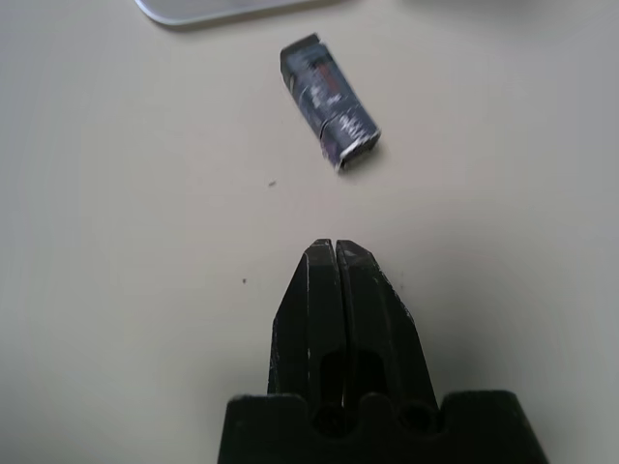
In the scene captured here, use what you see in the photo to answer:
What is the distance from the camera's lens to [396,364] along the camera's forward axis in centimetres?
7.6

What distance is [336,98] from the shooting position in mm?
125

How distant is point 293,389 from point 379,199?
0.076 m

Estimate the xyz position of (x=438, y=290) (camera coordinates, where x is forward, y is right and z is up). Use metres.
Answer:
(0.128, 0.046, -0.020)

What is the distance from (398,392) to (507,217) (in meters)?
0.086

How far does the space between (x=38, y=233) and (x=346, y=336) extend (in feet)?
0.363

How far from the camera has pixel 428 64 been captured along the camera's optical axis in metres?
0.134

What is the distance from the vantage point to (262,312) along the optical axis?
0.128 m

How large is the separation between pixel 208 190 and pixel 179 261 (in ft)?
0.084

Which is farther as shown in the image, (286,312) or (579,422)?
(579,422)

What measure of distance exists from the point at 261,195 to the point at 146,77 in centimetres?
5.8

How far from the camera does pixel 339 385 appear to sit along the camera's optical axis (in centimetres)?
8.2

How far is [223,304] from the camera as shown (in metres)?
0.127

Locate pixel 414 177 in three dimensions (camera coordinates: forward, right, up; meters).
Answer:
(0.131, 0.038, 0.019)

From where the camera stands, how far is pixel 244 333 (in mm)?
127

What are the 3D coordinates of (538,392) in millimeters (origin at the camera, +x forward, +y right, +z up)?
(126, 78, -54)

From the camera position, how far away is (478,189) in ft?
0.429

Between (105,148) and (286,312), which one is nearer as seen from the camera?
(286,312)

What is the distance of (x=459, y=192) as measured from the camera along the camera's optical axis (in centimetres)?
13.1

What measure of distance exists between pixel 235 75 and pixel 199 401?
4.39 inches

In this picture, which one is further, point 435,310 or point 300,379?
point 435,310
